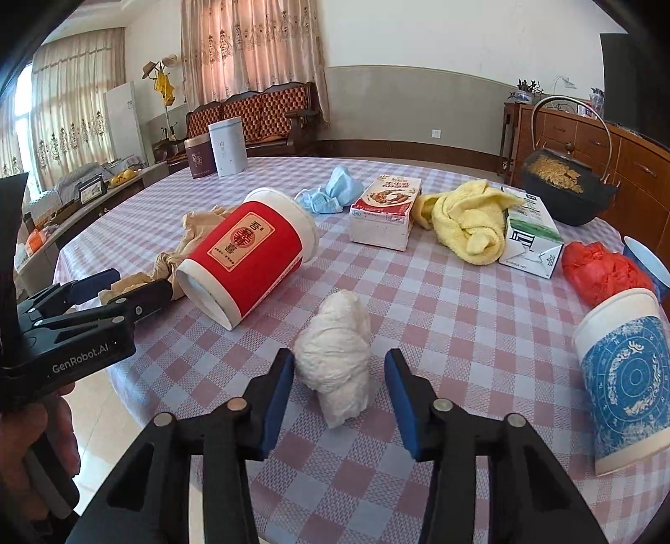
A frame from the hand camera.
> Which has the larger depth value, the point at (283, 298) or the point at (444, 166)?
The point at (444, 166)
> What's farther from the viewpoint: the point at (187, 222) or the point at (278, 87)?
The point at (278, 87)
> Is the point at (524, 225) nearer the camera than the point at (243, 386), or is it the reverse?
The point at (243, 386)
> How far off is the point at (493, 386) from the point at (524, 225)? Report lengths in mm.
134 mm
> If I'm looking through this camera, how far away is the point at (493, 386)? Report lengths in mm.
111 mm
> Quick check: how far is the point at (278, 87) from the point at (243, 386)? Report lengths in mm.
2709 mm
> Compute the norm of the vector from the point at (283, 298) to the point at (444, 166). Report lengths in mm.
2456 mm
